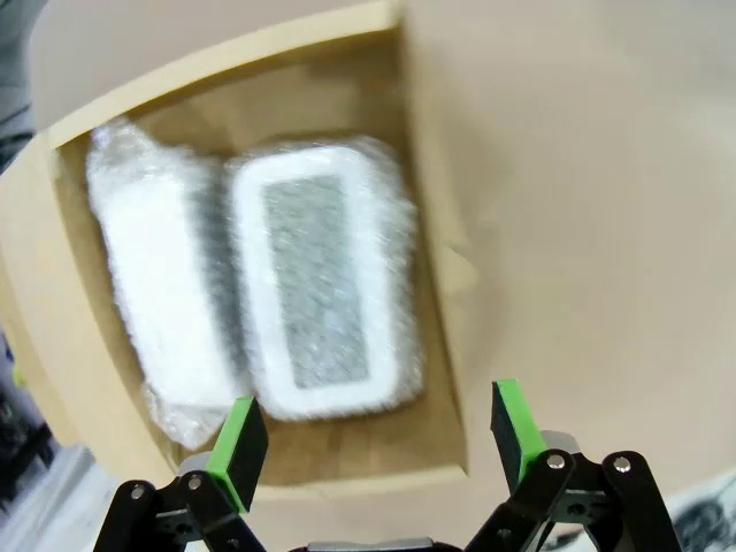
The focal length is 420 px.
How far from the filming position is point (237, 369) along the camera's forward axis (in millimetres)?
222

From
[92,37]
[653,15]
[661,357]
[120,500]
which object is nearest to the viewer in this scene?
[120,500]

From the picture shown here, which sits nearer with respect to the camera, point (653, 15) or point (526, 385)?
point (653, 15)

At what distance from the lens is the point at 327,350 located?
0.690 feet

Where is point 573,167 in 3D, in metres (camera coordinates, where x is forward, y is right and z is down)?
(0.234, 0.126, -0.072)

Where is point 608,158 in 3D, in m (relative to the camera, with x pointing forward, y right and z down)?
(0.229, 0.151, -0.080)

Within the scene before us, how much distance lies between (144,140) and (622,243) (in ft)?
0.949

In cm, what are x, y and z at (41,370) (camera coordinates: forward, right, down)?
(26.3, -27.3, 7.3)

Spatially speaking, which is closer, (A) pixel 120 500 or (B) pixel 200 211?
(A) pixel 120 500

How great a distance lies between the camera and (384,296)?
0.203 m

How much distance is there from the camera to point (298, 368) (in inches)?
8.36

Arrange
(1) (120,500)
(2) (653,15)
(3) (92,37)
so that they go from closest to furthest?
1. (1) (120,500)
2. (2) (653,15)
3. (3) (92,37)

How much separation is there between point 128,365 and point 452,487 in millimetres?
277

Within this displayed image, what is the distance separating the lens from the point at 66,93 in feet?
0.760

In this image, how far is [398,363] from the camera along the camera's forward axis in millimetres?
214

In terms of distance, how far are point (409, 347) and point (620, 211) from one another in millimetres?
168

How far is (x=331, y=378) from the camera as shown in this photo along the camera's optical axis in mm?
214

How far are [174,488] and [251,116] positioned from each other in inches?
8.24

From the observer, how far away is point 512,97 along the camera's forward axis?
222 millimetres

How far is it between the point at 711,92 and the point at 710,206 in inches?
3.33

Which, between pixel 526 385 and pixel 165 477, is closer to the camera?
pixel 165 477

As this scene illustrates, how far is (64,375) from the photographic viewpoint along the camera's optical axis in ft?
0.778

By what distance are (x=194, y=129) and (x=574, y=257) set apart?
25.9 cm
